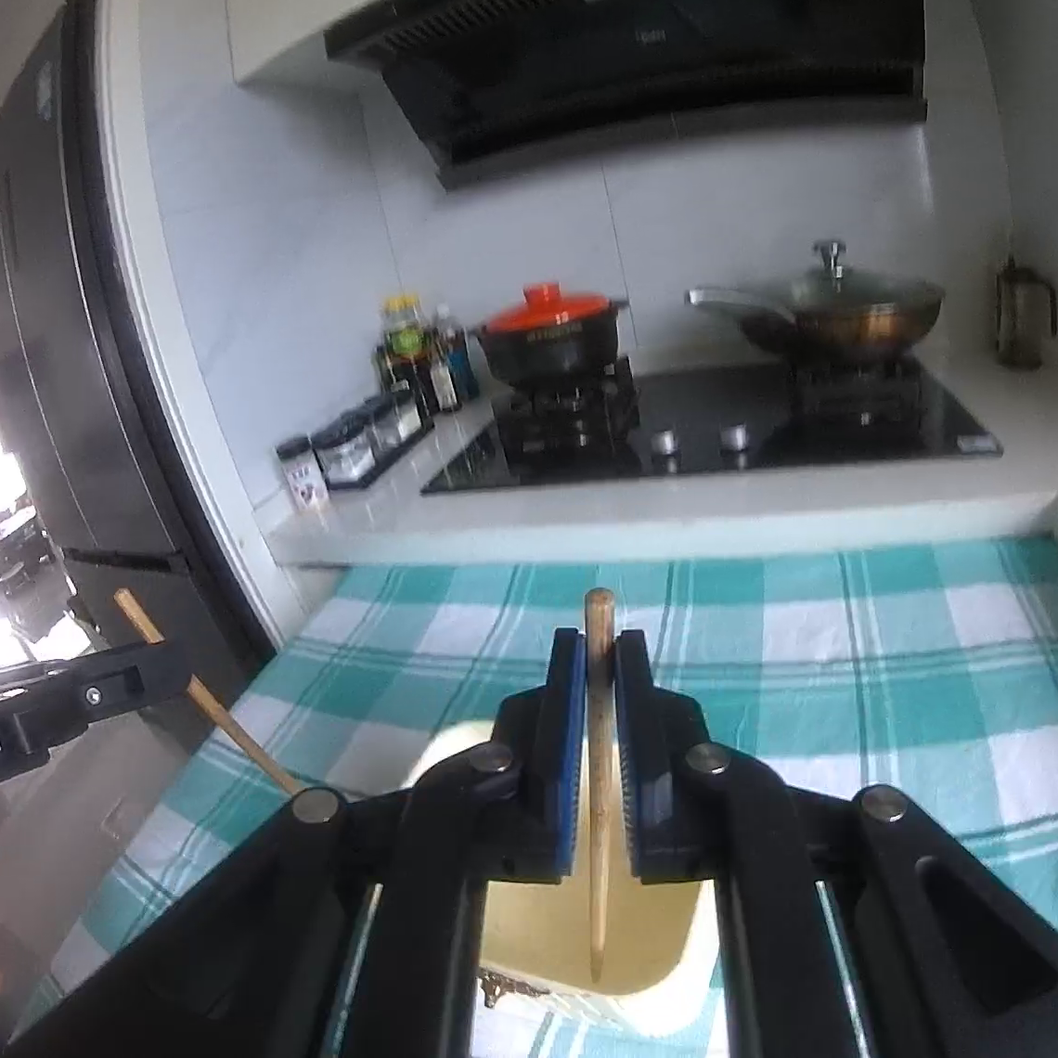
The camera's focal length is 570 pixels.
> The pot at (x=556, y=335) width?
20.4 centimeters
> How much distance separates the camera from the pot at (x=556, y=335)?
77.6 centimeters
